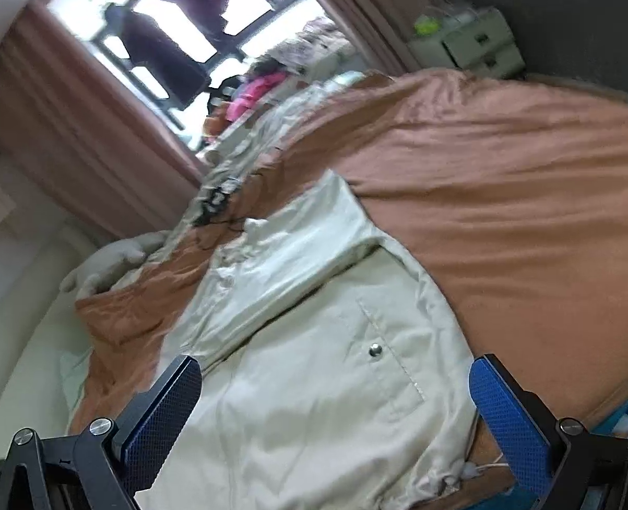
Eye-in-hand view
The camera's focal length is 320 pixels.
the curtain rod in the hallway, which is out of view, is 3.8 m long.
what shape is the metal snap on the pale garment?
small and round
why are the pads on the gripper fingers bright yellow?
they aren't yellow, the gripper pads are blue.
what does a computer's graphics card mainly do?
it renders the images and video that get shown on the screen.
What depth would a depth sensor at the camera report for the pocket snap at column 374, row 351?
around 32.6 centimeters
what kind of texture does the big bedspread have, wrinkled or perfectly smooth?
wrinkled
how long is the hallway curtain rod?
3.8 m
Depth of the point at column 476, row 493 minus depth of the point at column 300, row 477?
around -7.9 centimeters
